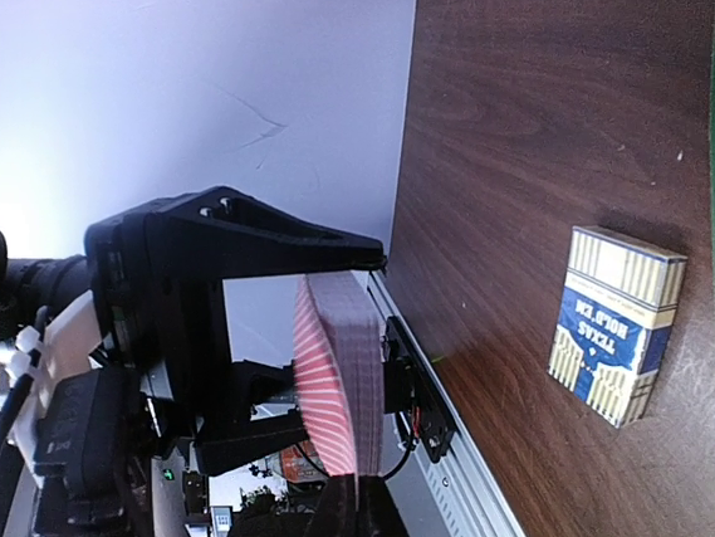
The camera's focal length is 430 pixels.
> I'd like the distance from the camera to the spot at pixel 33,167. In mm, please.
455 mm.
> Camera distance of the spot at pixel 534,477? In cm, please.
I'd say 27.3 cm.
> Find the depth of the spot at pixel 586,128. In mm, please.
217 mm from the camera.
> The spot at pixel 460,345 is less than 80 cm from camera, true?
yes
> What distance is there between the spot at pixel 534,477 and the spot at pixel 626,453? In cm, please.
Around 9.9 cm, point to point.
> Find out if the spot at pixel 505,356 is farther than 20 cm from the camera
yes
